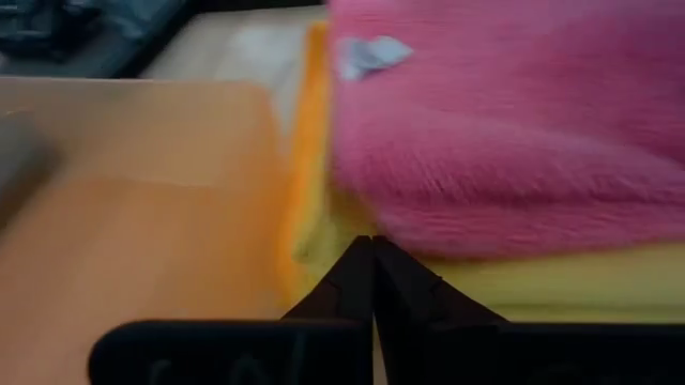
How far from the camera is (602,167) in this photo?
0.104 m

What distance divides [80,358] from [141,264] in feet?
0.147

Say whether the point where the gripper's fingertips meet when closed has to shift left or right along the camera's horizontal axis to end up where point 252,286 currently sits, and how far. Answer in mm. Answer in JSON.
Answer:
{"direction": "left", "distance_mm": 52}

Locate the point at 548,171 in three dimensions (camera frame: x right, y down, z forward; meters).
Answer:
(0.062, -0.007, 0.105)

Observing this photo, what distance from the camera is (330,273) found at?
78mm

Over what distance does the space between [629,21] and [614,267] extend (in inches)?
4.04

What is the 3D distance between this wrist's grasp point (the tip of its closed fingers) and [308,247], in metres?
0.026

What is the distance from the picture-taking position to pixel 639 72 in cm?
12.6

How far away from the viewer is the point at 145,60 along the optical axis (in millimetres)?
306

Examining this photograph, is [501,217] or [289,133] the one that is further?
[289,133]

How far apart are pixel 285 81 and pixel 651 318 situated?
0.234 m

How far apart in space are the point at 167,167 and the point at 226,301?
0.098 meters

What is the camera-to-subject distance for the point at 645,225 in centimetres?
10.4

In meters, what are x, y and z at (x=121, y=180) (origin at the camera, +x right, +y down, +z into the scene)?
(-0.138, -0.009, 0.212)

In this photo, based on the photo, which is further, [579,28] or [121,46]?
[121,46]

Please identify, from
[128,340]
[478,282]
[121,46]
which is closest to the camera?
[128,340]

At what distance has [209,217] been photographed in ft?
0.604

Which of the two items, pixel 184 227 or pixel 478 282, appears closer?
pixel 478 282

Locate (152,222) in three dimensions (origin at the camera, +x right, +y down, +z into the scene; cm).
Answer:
(-10.5, 1.5, 18.7)

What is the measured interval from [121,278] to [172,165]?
69 millimetres

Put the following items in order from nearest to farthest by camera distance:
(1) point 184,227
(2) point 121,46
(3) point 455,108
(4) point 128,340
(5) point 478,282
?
1. (4) point 128,340
2. (5) point 478,282
3. (3) point 455,108
4. (1) point 184,227
5. (2) point 121,46

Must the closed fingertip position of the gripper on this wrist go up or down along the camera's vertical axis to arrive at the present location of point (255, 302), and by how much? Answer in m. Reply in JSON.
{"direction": "down", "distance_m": 0.028}

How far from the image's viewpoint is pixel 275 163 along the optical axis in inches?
7.86

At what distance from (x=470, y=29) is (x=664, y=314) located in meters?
0.138

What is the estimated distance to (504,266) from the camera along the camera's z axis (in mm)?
109

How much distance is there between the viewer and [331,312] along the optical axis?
0.061 m

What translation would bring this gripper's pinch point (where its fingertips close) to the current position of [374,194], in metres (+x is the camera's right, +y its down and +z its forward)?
(-0.001, -0.020, 0.001)
